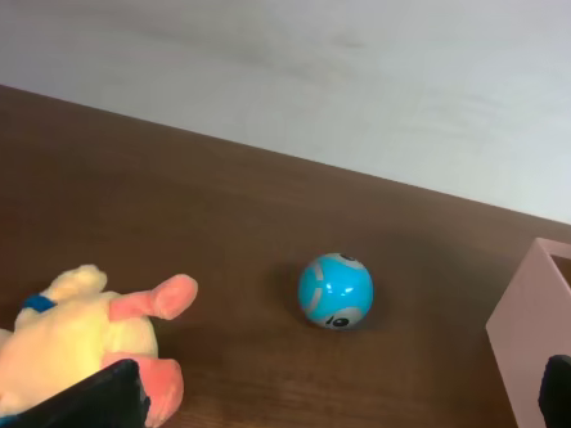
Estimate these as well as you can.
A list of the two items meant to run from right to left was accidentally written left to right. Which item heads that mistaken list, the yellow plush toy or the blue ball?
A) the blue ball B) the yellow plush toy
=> B) the yellow plush toy
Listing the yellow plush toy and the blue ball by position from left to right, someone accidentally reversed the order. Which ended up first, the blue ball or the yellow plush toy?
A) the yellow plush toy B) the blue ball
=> B) the blue ball
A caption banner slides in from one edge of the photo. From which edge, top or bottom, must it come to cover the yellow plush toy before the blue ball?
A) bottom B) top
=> A) bottom
